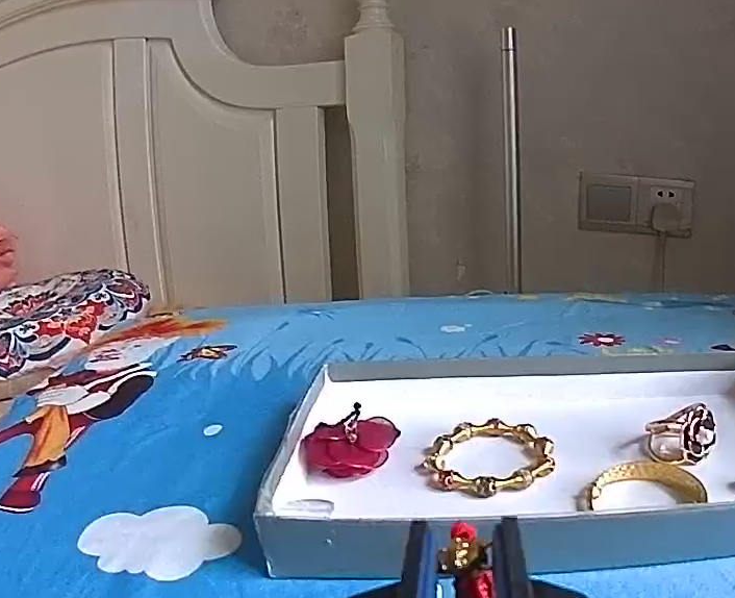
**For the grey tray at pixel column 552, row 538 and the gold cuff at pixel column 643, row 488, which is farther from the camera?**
The gold cuff

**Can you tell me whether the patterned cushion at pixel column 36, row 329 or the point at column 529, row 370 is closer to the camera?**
The point at column 529, row 370

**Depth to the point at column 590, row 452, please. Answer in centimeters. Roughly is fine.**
33cm

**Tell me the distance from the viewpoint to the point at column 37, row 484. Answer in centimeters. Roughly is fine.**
35cm

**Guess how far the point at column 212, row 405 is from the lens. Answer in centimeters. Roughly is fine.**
44cm

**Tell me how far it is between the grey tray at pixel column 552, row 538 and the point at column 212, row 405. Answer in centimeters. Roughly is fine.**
28cm

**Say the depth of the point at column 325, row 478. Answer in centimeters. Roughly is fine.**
33cm

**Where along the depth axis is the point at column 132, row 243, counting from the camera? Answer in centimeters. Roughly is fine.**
114cm

